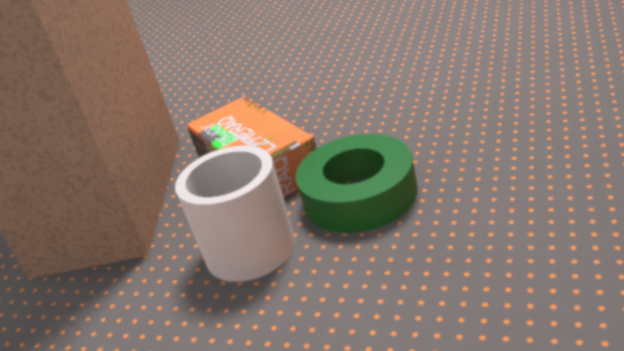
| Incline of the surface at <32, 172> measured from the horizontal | 90 degrees |
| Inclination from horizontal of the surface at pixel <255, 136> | 0 degrees |
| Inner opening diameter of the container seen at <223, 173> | 3.6 cm |
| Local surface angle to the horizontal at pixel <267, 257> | 89 degrees |
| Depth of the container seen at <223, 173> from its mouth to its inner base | 4.3 cm |
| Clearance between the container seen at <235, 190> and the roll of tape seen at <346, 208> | 1.1 cm |
